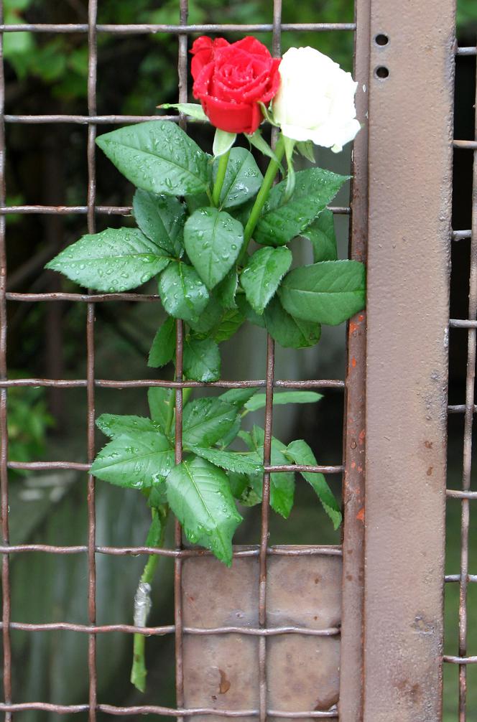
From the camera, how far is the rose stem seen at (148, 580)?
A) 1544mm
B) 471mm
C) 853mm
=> C)
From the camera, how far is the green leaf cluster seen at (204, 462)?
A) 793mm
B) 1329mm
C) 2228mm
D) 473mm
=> A)
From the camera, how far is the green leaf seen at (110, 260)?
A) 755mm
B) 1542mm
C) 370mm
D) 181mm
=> A)
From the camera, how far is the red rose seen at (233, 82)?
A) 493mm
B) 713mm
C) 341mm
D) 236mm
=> B)
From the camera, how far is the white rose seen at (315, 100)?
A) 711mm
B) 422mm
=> A)
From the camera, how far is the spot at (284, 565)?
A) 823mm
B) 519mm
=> A)
